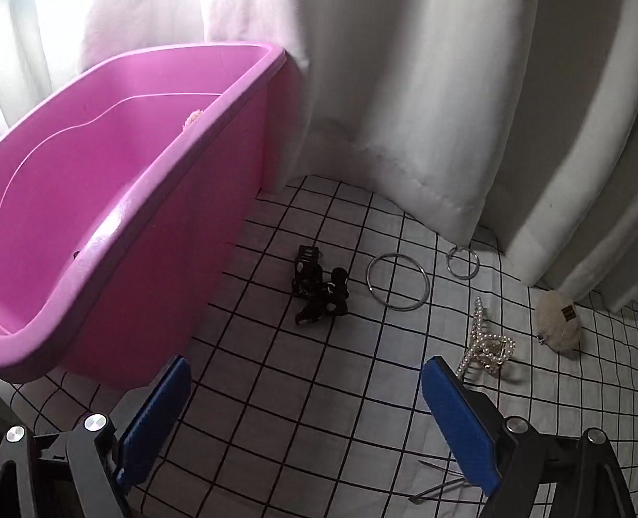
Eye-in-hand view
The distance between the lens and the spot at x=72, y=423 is 19.7 centimeters.
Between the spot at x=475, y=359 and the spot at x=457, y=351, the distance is 2.1 centimeters.
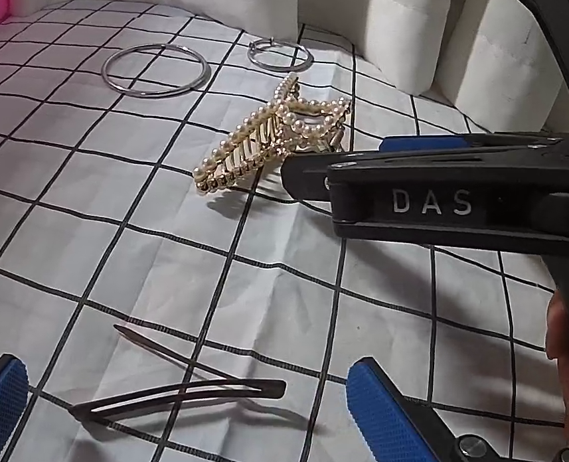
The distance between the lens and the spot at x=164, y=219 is 16.9 centimeters.
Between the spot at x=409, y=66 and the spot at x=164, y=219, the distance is 21.6 centimeters.
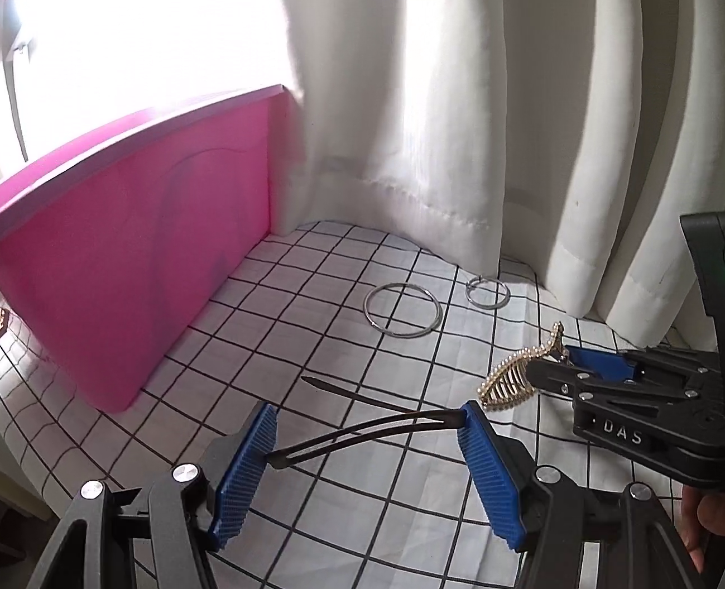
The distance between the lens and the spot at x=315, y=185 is 41.2 centimeters.
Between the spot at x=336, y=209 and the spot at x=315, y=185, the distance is 4.5 centimeters.
